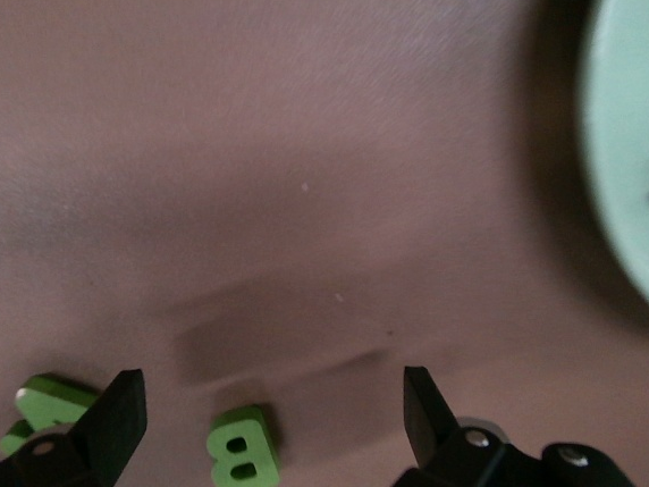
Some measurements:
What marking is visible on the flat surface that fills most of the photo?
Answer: The surface bears a few tiny pale specks.
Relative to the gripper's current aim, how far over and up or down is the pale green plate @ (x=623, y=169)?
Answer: Move 11.7 centimetres to the right and 7.7 centimetres up.
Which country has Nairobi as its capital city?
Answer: Nairobi is the capital city of Kenya.
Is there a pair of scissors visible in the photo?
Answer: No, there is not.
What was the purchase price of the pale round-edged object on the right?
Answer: The photo cannot show its price.
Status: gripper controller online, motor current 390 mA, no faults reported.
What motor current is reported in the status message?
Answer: The reported motor current is 390 mA.
